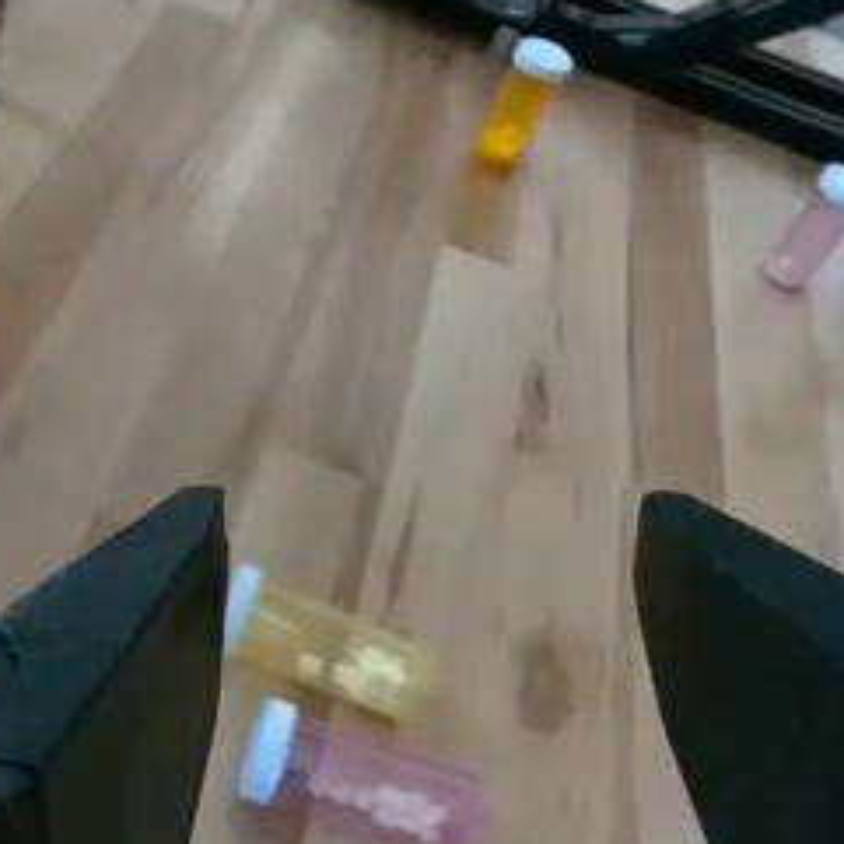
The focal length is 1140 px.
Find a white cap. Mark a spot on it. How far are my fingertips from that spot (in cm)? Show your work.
Where the fingertips would meet: pixel (455, 547), depth ≈ 11.0 cm
White cap: pixel (267, 744), depth ≈ 30.7 cm
Ahead = object depth − fingertip depth = 30.7 − 11.0 = 19.7 cm
Right of the fingertips ≈ -3.3 cm
Down from the fingertips ≈ 8.8 cm
Distance = √(ahead² + right² + down²) = √(19.7² + (-3.3)² + 8.8²) = 21.8 cm
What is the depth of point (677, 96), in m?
0.66
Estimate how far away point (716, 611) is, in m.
0.09
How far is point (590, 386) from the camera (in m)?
0.47
